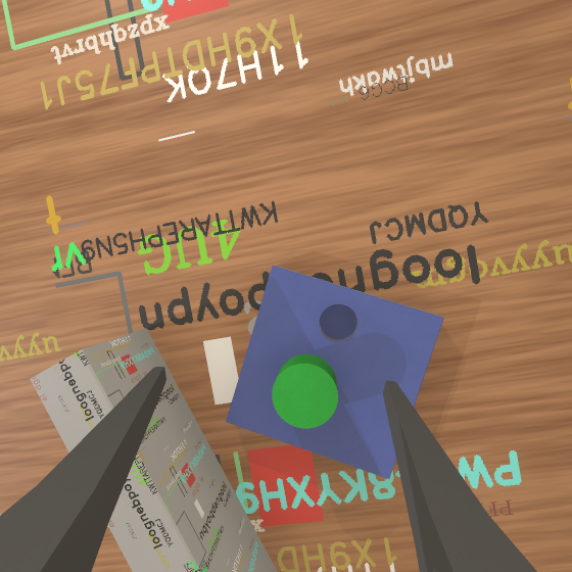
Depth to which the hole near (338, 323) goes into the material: 1.1 cm
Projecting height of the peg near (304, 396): 2.0 cm
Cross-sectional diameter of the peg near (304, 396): 3.3 cm
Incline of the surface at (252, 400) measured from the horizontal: 0 degrees
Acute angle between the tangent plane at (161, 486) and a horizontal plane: 89 degrees
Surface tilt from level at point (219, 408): 0 degrees
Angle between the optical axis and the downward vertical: 7 degrees
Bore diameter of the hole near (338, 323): 2.1 cm
